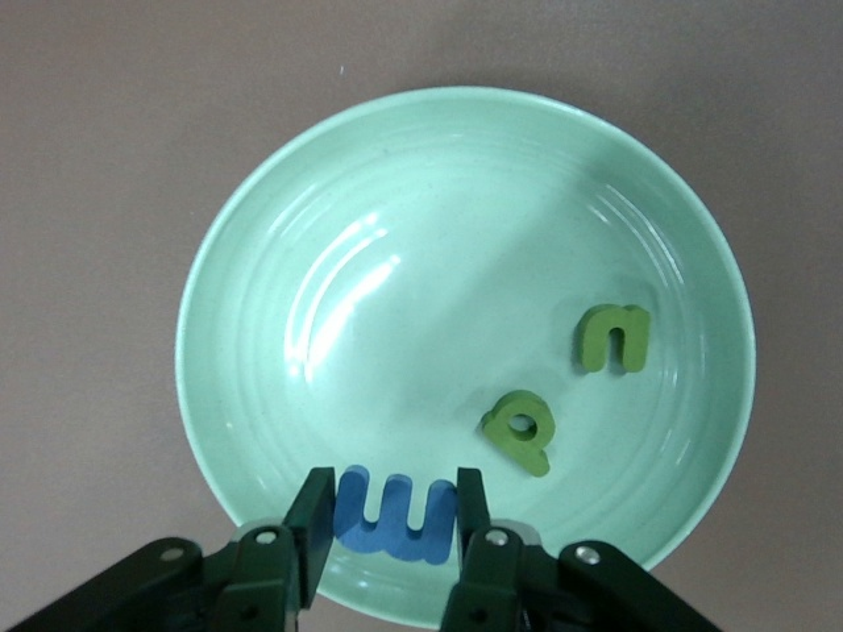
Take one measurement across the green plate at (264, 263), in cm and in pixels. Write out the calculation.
Physical span ≈ 19.6 cm
Edges: (183, 425), (739, 271)
Span in the image = sqrt((739 - 183)^2 + (425 - 271)^2) = 577 px
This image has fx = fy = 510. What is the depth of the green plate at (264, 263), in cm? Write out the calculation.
Depth = focal length * physical span / span in the image = 510 * 19.6 / 577 = 17.3 cm
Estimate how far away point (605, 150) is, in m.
0.158
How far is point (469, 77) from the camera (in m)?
0.177
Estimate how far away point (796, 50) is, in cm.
16.9
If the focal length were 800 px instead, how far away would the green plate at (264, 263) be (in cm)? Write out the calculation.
Depth = focal length * physical span / span in the image = 800 * 19.6 / 577 = 27.2 cm
